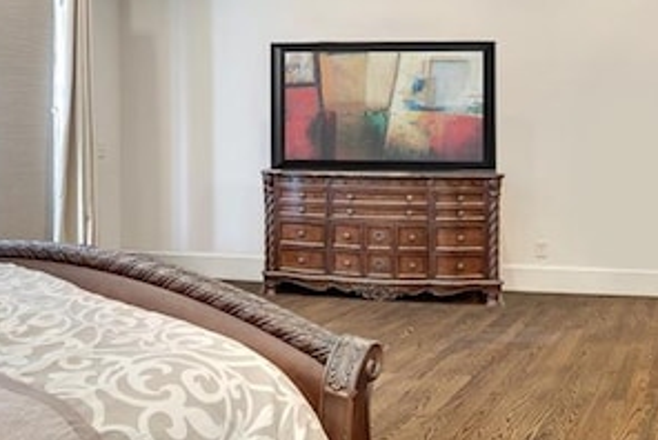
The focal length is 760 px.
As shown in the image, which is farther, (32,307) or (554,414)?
(554,414)

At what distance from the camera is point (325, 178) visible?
5.47 metres

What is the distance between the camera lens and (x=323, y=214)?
5.51m

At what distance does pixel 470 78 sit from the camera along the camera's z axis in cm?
541

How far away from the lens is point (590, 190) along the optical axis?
19.0 feet

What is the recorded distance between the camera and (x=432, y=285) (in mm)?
5437

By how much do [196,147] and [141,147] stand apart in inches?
18.7

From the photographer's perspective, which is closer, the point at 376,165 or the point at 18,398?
the point at 18,398

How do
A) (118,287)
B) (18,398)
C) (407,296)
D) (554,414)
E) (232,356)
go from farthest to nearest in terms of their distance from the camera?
(407,296), (554,414), (118,287), (232,356), (18,398)

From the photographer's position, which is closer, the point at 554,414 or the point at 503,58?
the point at 554,414

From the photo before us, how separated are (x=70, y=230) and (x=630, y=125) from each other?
403 cm

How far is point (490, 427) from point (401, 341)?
4.21 ft

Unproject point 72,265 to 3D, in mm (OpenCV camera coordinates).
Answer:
(-758, 133, 2209)

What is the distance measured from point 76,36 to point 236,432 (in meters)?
4.26

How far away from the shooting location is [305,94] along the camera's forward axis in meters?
5.58

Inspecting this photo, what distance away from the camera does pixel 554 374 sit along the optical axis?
3951 millimetres

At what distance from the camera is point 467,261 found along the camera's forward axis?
17.7ft

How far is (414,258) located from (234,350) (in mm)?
3989

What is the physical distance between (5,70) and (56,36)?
517mm

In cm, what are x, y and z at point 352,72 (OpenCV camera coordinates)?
(16, -108, 551)

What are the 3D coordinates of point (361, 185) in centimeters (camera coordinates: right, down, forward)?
(22, -25, 543)

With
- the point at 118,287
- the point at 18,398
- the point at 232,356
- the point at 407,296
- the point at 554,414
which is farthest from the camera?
the point at 407,296

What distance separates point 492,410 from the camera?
3.45 meters
